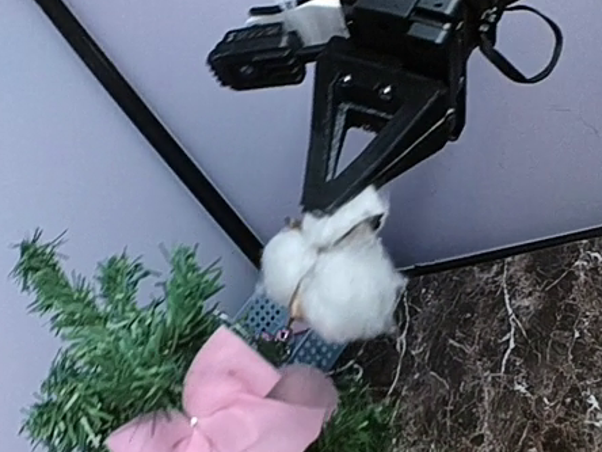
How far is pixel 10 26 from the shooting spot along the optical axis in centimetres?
64.6

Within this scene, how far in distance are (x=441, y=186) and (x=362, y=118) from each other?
51.4 cm

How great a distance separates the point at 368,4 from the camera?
0.187m

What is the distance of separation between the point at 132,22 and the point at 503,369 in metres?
0.761

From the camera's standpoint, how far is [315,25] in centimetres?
23.6

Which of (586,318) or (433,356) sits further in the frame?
(433,356)

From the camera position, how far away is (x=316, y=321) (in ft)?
0.574

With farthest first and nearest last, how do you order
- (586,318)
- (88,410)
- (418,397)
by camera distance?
(418,397), (586,318), (88,410)

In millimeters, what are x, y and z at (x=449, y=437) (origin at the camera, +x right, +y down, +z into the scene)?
(170, 242, 477)

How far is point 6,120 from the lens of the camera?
2.043 ft

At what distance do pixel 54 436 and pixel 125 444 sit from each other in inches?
1.41

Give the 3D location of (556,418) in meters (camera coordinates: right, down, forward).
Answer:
(0.270, 0.201, 0.410)

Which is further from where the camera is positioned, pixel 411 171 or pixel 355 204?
pixel 411 171

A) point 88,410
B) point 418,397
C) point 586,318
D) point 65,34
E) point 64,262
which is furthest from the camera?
point 65,34

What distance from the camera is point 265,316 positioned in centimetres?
84.0

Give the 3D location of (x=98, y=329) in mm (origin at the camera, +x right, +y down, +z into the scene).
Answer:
(-106, 52, 222)

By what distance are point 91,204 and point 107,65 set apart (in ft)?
0.840

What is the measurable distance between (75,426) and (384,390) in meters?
0.479

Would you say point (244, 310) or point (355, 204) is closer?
point (355, 204)

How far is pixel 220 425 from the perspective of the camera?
0.208 meters

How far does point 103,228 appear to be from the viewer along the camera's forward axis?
0.722 metres

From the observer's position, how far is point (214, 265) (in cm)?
88.2

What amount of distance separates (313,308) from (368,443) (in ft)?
0.399
